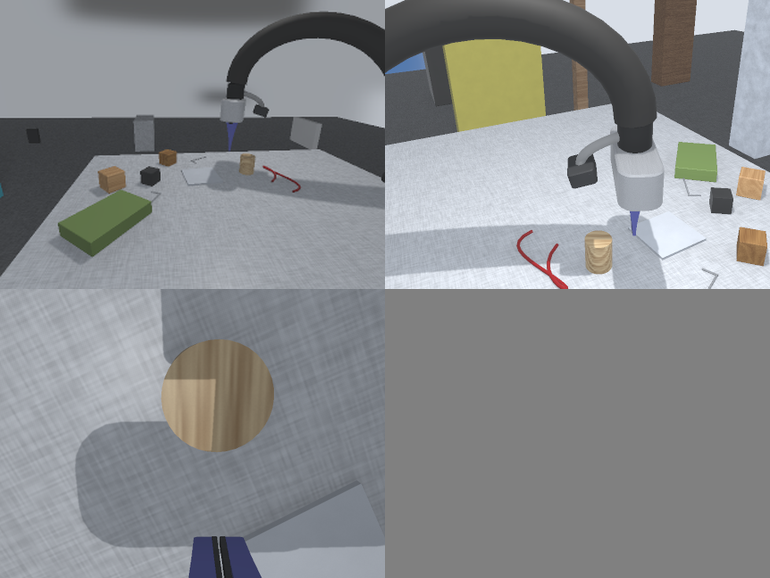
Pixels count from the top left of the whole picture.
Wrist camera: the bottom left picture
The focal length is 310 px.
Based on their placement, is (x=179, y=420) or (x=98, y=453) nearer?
(x=179, y=420)

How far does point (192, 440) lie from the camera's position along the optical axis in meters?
0.12

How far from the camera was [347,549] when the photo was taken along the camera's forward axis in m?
0.20

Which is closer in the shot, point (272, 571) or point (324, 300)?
point (324, 300)

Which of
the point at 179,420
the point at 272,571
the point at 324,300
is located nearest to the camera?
the point at 179,420

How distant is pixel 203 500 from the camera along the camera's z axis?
19.0 cm

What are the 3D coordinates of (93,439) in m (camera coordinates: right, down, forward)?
(-0.056, 0.004, 0.178)

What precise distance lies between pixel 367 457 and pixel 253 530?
8.1 cm

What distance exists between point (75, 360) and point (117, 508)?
0.09m

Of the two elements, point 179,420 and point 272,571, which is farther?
point 272,571

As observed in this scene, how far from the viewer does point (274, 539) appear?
0.634 ft

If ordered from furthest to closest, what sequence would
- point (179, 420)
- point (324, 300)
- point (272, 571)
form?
point (272, 571) > point (324, 300) > point (179, 420)

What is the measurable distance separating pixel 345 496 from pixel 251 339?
0.11 meters

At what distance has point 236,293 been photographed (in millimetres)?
161

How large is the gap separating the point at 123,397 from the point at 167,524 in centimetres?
8.2

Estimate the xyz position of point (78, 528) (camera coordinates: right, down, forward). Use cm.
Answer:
(-6.9, 5.8, 19.2)

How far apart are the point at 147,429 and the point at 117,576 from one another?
3.89 inches

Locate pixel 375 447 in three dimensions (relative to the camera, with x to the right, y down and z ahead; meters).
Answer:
(0.108, 0.008, 0.186)

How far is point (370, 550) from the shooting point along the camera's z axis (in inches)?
7.80

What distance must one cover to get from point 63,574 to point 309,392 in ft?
0.61

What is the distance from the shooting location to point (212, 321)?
16.4 cm

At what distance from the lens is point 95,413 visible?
17.4 centimetres

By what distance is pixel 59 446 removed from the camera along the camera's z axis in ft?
0.58
